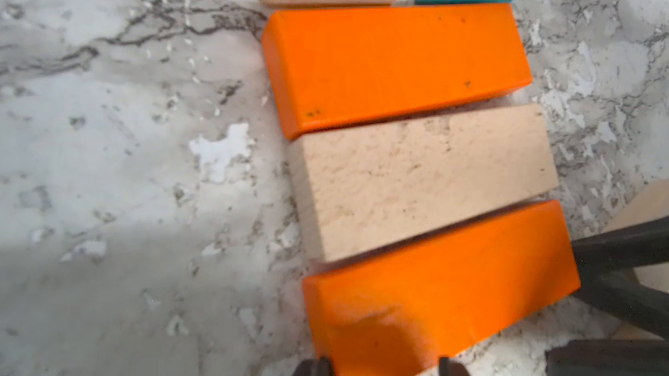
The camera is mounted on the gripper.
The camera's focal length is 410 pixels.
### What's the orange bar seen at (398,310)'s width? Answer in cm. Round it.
I'd put it at 3 centimeters.

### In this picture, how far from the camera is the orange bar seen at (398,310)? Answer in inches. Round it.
Its depth is about 4 inches.

